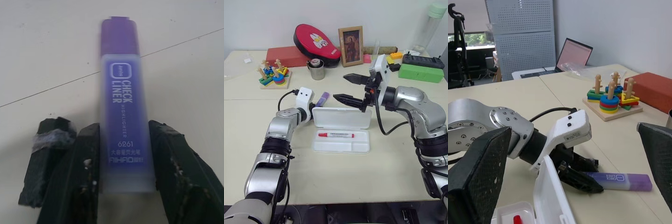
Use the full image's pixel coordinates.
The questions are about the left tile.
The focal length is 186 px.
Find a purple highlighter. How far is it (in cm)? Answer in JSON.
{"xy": [121, 107], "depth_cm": 9.2}
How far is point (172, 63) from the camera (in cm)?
12.8
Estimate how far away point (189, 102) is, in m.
0.115
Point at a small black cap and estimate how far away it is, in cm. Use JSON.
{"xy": [50, 140], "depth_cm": 8.2}
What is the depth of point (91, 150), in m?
0.069
